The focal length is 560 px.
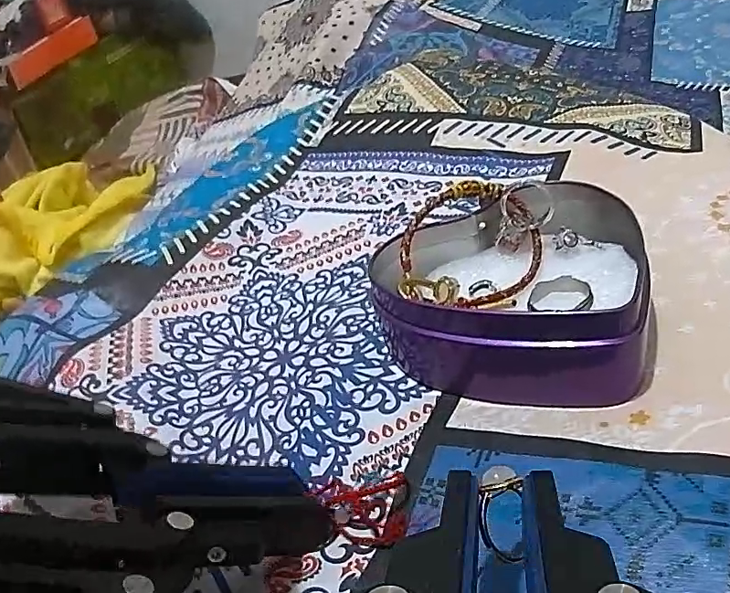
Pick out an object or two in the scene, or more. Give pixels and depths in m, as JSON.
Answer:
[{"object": "yellow cloth", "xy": [42, 241], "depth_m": 0.624}, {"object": "purple heart-shaped tin", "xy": [517, 355], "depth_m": 0.160}, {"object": "pale stone", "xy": [503, 520], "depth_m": 0.142}]

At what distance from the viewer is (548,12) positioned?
708 millimetres

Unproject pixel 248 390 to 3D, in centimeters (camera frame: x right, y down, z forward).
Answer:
(-4.7, 3.6, 21.9)

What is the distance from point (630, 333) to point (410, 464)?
0.08 meters

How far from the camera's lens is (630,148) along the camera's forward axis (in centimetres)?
29.1

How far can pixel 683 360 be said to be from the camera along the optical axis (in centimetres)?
16.0

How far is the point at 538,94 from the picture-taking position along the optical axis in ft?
1.14

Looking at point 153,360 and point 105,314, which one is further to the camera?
point 105,314

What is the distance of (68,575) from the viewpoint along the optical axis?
3.70 inches

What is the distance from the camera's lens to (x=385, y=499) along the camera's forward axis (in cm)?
16.0

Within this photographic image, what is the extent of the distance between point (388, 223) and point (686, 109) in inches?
16.45

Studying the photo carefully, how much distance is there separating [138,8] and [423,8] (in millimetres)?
1268

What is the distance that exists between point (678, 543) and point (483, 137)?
0.26 m

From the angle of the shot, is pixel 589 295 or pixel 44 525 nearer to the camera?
pixel 44 525

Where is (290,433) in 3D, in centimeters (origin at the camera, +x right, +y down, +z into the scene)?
(-2.8, 4.8, 19.6)

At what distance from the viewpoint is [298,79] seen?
23.32 inches

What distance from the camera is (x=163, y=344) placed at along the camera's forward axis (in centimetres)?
24.6

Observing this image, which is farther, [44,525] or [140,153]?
[140,153]
